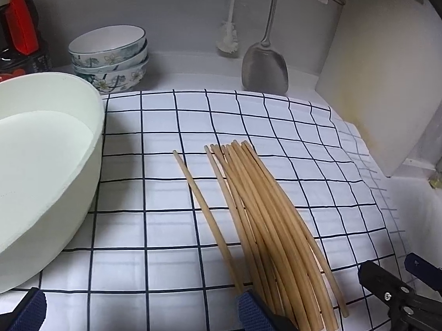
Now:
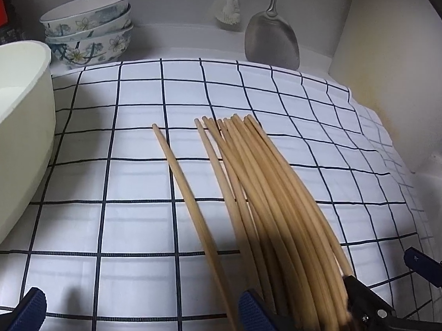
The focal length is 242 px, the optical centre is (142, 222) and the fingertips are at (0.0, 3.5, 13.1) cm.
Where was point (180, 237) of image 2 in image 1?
[200, 235]
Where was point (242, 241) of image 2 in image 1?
[244, 242]
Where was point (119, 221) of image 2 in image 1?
[157, 224]
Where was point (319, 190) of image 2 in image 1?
[299, 198]
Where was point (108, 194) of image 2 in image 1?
[147, 206]
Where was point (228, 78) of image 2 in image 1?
[229, 107]
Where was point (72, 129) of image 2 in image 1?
[110, 152]
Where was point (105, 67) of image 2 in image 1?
[127, 96]
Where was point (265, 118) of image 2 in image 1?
[258, 141]
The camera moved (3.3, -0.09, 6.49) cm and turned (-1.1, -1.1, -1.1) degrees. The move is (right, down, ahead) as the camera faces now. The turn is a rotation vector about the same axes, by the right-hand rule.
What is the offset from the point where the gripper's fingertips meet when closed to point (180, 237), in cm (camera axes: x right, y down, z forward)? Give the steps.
In image 1: (200, 235)
Lens distortion: small
Corrected for the turn = (200, 235) rotated by (1.1, 1.1, 1.1) degrees = (205, 232)
Shift in x = 205 - 180 = 25 px
Pixels from centre = 205 - 142 = 63 px
Depth = (focal length · move right - pixels from centre · move ahead) / shift = (242 · 3.3 - 63 · 6.49) / 25 = (798.6 - 408.87) / 25 = 389.73 / 25 = 15.6 cm
Right of the camera = (x - centre x) · depth / focal length = (180 - 142) · 15.6 / 242 = 2.4 cm
Down from the camera = (y - centre y) · depth / focal length = (237 - 222) · 15.6 / 242 = 1.0 cm
From the fingertips = (right, down, depth) - fingertips = (2.4, 1.0, 15.6) - (0.0, 3.5, 13.1) = (2.4, -2.5, 2.5) cm
Is that point where the fingertips would close? no
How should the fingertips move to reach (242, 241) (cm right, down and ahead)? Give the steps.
In image 1: (244, 242)
Lens distortion: small
Corrected for the turn = (244, 242) rotated by (1.1, 1.1, 1.1) degrees = (249, 239)
Shift in x = 249 - 242 = 7 px, too small to triangulate
Depth ≈ 14.2 cm
Right of the camera ≈ 6.2 cm
Down from the camera ≈ 1.2 cm
From the fingertips = (right, down, depth) - fingertips = (6.2, 1.2, 14.2) - (0.0, 3.5, 13.1) = (6.2, -2.3, 1.1) cm
Is that point where the fingertips would close? no
